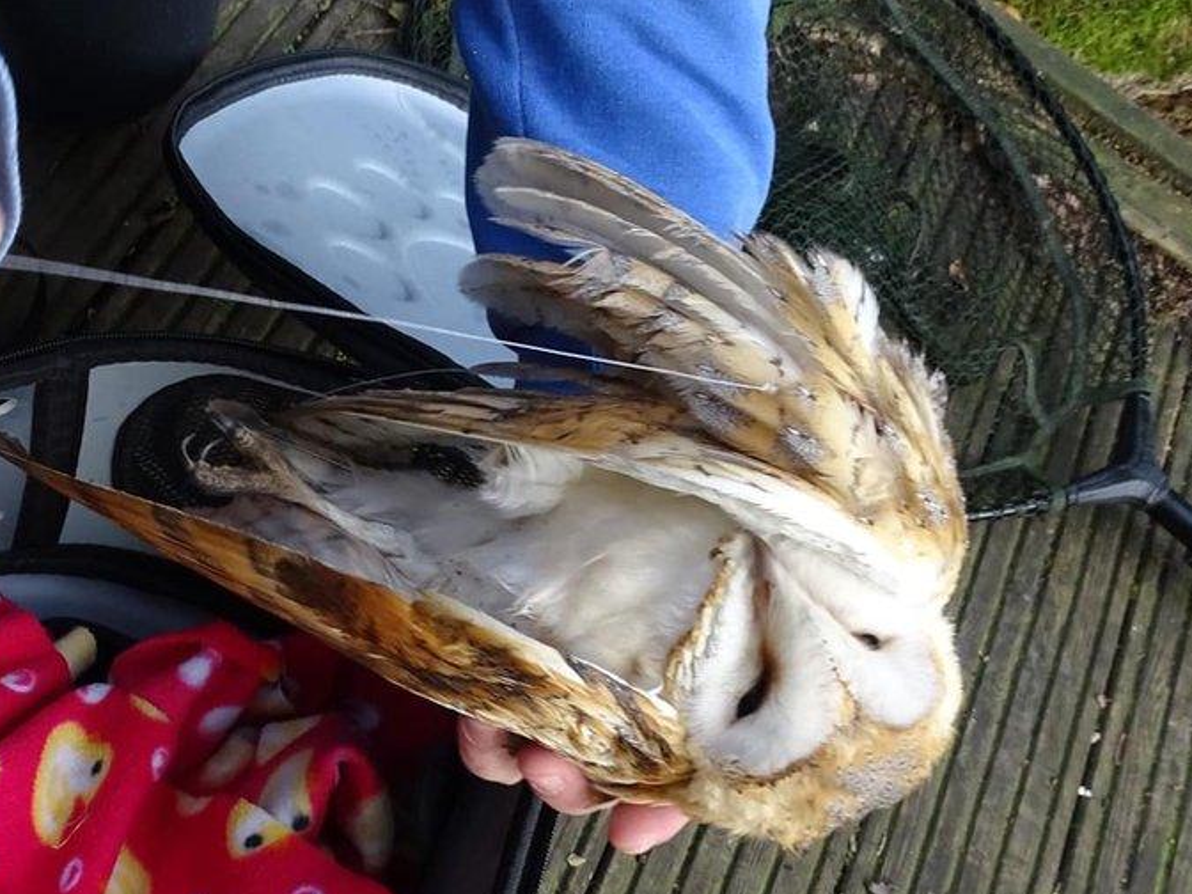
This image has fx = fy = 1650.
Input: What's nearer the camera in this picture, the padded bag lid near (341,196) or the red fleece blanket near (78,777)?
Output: Going with the red fleece blanket.
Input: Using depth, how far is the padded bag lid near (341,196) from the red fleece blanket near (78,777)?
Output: Best guess: 29.2 cm.
